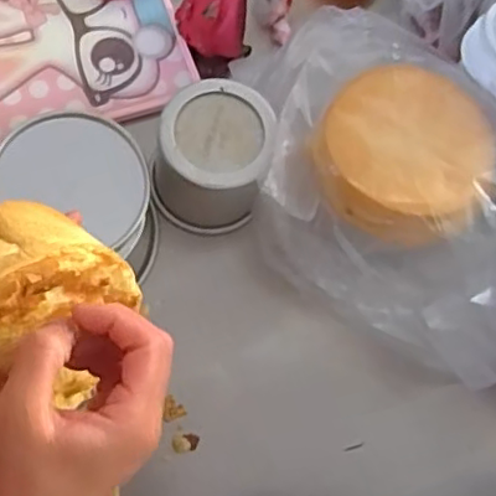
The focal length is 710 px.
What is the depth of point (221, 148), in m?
0.575
